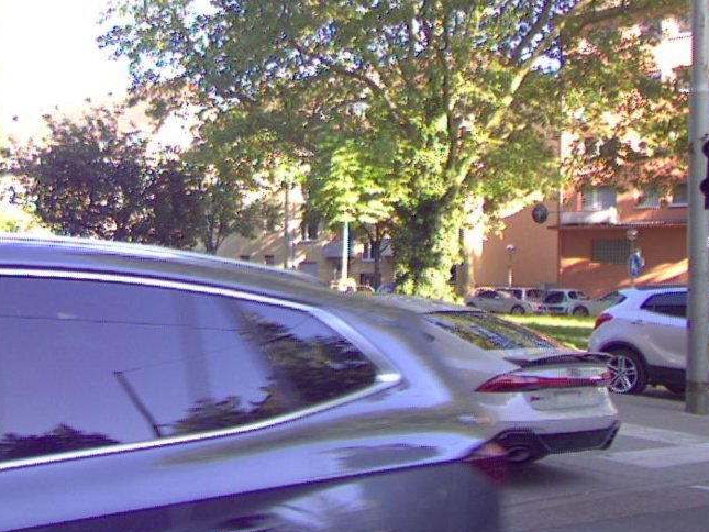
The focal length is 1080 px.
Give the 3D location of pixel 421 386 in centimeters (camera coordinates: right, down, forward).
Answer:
(18, 33, 324)

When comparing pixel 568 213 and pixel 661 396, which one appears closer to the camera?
pixel 661 396

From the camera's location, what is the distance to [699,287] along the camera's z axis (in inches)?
602

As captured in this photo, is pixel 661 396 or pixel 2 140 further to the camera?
pixel 2 140

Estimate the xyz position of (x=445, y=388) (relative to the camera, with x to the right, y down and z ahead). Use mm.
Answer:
(244, 344, 3296)

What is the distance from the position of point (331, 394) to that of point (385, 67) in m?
46.7

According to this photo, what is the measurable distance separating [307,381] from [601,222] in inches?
2467

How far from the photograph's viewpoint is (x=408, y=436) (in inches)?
119

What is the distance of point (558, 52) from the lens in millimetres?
50038

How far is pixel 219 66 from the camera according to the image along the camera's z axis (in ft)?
136

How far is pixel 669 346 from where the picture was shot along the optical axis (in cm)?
1685

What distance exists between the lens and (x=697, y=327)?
15.2m

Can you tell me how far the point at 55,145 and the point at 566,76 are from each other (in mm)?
20728

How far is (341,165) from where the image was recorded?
89.5ft

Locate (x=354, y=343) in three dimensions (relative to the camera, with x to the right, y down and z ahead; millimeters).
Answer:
(-12, 209, 3144)

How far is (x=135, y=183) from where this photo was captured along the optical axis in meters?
50.0

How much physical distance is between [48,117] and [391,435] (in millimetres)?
45928

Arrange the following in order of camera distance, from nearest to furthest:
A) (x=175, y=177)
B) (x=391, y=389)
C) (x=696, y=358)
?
(x=391, y=389) < (x=696, y=358) < (x=175, y=177)

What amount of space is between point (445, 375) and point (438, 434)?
11.1 inches

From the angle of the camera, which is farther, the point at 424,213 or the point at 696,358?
the point at 424,213

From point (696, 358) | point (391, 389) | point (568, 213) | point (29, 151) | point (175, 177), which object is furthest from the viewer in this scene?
point (568, 213)

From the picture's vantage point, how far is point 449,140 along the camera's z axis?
1592 inches

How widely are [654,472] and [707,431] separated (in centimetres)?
282
